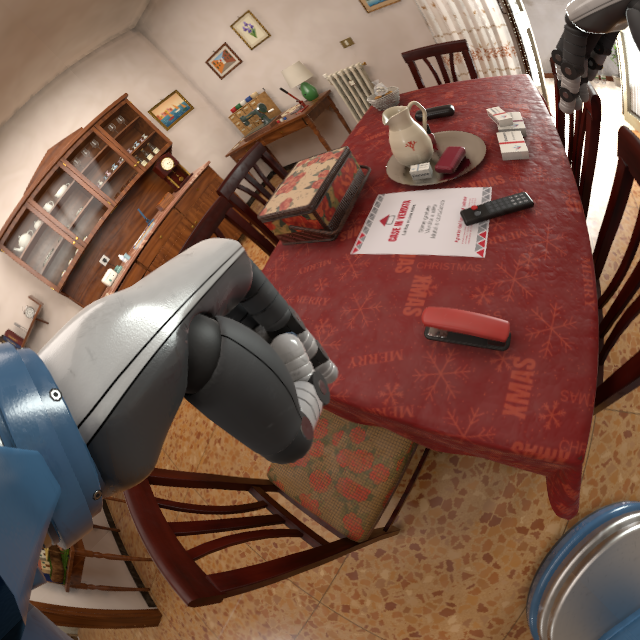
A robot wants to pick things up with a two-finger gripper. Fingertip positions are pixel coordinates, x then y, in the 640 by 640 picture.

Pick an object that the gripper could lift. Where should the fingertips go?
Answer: [[488, 200], [500, 222]]

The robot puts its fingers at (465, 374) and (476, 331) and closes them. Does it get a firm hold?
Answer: No

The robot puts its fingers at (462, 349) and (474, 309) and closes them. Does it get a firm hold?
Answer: Yes

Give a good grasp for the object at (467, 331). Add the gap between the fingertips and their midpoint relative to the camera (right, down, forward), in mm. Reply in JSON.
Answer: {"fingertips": [[464, 352], [468, 306]], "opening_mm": 80, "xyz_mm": [228, 14, 403]}

